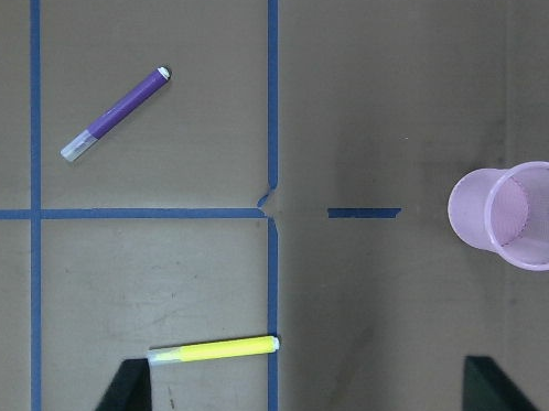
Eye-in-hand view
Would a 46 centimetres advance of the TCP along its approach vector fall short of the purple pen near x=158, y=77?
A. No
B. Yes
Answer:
A.
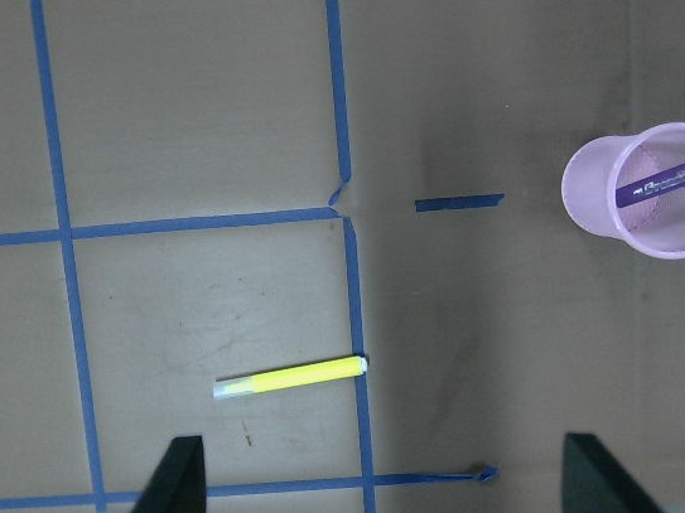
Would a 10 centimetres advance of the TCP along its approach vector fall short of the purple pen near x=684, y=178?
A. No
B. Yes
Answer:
B.
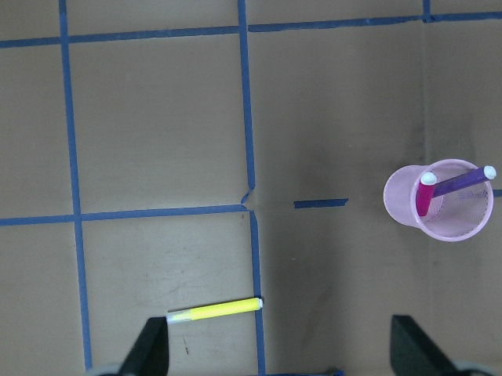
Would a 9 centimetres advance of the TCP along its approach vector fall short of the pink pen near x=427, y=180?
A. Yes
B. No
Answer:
A.
